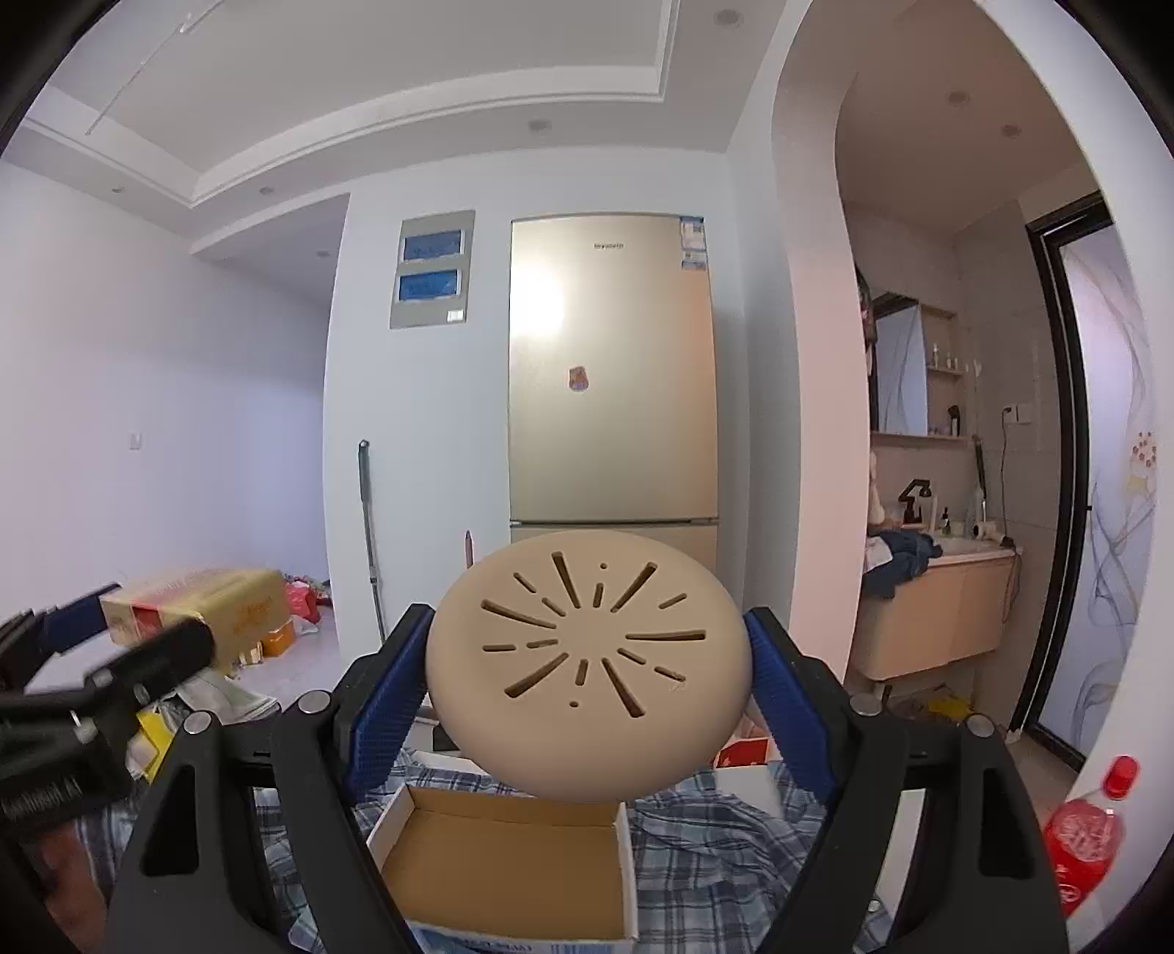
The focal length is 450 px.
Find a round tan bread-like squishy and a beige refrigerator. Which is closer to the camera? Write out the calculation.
Round tan bread-like squishy: pixel (588, 664), depth ~ 9.3 cm
Beige refrigerator: pixel (613, 392), depth ~ 109.6 cm
Depths: 9.3 < 109.6
Closer: round tan bread-like squishy
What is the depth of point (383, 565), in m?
1.700
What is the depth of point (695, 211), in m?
1.560
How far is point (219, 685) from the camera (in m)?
0.427
